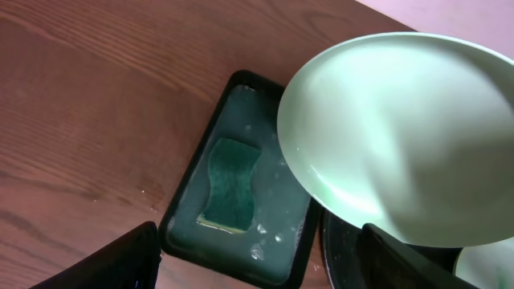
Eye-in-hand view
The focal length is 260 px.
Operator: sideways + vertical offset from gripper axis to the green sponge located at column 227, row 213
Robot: 1.6 inches to the left / 6.3 inches down.
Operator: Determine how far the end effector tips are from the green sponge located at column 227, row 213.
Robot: 10.1 inches.
